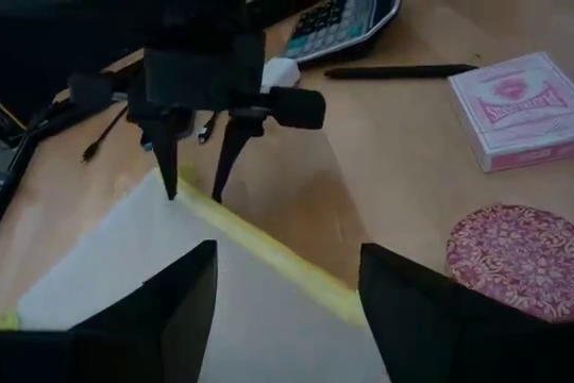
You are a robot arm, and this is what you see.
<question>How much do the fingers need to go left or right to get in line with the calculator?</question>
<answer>right: 9.4 cm</answer>
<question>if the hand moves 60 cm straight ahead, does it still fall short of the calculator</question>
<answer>no</answer>
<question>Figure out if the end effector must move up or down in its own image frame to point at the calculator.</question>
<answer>up</answer>
